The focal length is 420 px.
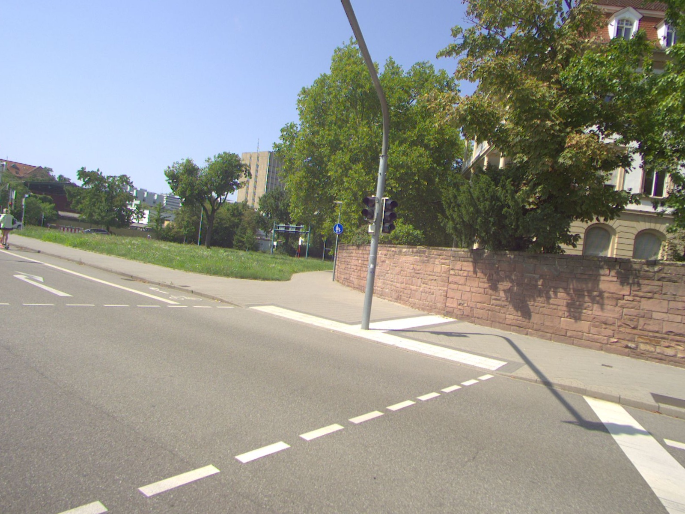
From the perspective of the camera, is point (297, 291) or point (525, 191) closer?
point (525, 191)

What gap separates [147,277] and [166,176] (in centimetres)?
3449

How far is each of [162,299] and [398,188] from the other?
62.5 ft

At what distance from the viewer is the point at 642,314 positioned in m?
9.85

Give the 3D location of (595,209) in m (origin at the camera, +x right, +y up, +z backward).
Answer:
(6.46, 1.16, -10.53)

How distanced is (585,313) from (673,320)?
1.88 metres

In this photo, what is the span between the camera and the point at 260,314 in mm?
10989

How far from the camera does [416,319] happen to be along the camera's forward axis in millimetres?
12878

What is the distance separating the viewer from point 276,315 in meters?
11.0

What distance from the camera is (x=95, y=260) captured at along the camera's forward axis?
66.6 feet

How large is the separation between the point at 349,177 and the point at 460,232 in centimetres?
1884

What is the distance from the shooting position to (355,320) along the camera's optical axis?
1160cm

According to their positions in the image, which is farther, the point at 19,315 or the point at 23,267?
the point at 23,267

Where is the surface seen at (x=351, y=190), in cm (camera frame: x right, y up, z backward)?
(61, 429, -2866)

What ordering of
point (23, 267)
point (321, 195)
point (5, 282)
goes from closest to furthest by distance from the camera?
point (5, 282)
point (23, 267)
point (321, 195)

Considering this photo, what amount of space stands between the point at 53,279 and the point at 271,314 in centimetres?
653

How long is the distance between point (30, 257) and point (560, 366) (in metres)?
21.2

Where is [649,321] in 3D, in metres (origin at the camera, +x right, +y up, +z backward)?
(7.38, -1.50, -9.78)

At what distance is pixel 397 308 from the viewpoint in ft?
49.8

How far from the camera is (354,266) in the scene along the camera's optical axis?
70.8 feet

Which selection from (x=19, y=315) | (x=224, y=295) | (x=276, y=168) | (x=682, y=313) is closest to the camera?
(x=19, y=315)

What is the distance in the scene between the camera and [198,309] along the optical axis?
34.0 ft

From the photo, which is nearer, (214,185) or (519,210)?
(519,210)
